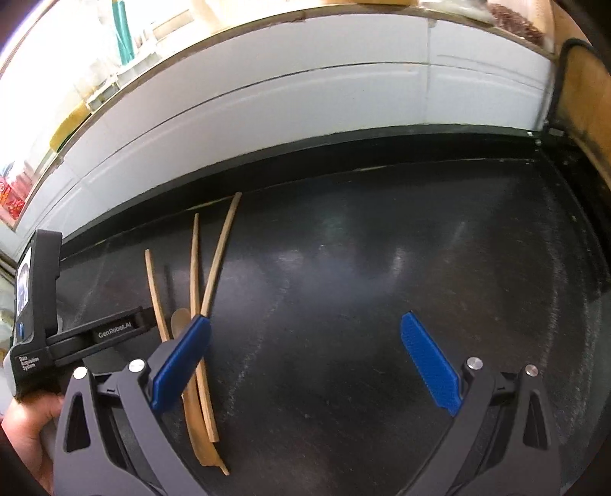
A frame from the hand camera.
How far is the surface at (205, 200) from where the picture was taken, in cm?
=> 27.1 centimetres
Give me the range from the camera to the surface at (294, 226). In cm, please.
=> 22.6 centimetres
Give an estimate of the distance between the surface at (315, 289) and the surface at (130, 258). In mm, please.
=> 263 millimetres
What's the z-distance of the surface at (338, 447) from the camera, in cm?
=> 12.2 centimetres
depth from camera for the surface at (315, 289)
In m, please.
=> 0.189 metres
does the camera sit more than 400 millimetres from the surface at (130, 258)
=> No
